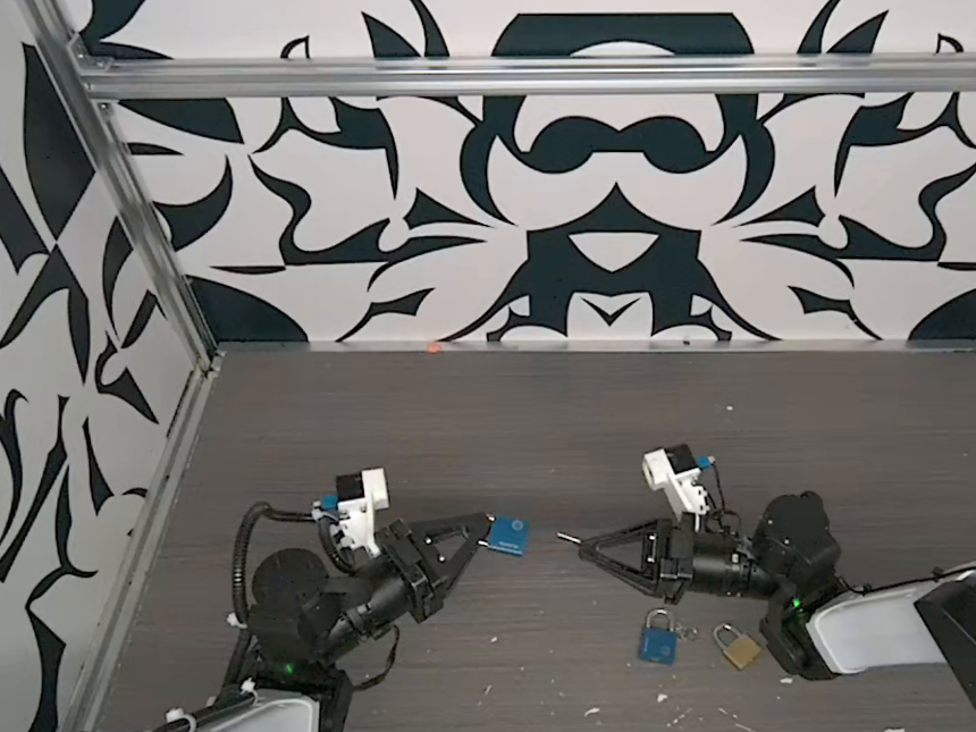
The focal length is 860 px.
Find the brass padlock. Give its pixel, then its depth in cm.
(741, 650), 94.7 cm
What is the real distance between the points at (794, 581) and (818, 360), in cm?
59.0
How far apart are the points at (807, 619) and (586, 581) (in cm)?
20.3
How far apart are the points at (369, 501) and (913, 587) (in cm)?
46.9
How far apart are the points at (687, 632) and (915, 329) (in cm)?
62.5
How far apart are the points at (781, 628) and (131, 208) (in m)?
0.91
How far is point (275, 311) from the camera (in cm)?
123.0
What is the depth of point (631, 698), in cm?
91.6
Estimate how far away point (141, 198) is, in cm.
106.7
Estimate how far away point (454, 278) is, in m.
1.19
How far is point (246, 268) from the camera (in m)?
1.18
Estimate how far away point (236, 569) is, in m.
0.64
